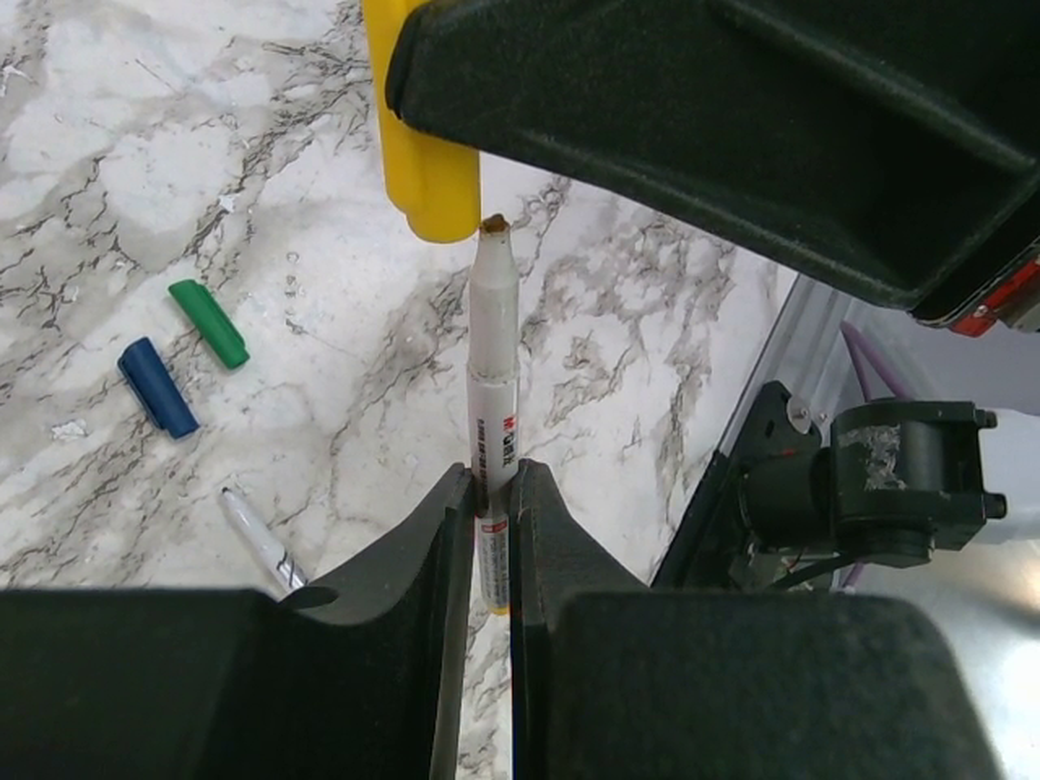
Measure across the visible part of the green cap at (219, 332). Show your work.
Actual span ≈ 4.2 cm
Endpoints: (181, 281), (243, 363)
Span in pixels = √((243 - 181)² + (363 - 281)²) = 103 px
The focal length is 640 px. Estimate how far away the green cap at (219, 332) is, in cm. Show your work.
Distance = focal length × actual span / span in pixels = 640 × 4.2 / 103 = 26.1 cm
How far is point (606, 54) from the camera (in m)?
0.072
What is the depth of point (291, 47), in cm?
33.3
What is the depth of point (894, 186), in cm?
9.3
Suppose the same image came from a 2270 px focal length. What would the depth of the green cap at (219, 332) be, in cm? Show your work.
Distance = focal length × actual span / span in pixels = 2270 × 4.2 / 103 = 92.6 cm
